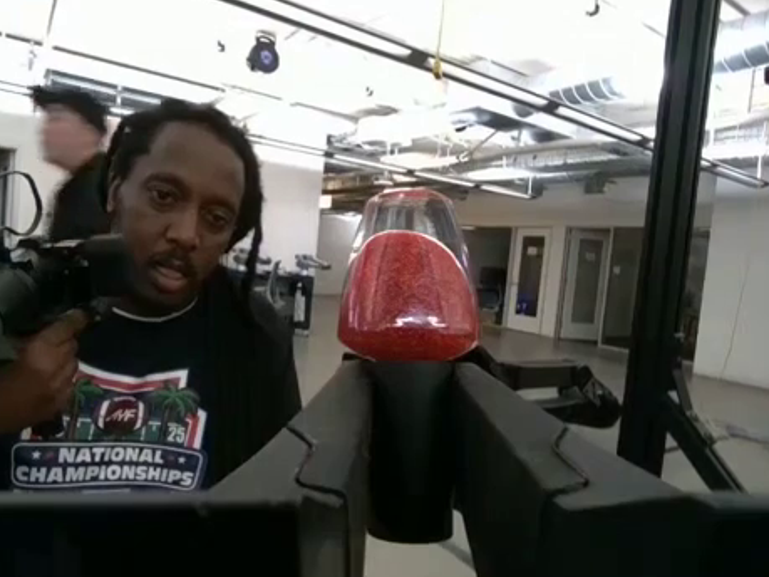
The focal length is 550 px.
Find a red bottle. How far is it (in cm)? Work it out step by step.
Pixel: (409, 311)
Endpoints: (347, 274), (466, 274)
Apparent span = 466 - 347 = 119 px
Actual span ≈ 2.1 cm
Distance = focal length × actual span / apparent span = 550 × 2.1 / 119 = 9.7 cm
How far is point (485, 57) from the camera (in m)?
3.863
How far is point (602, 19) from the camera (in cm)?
354.7
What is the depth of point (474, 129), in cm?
515.6
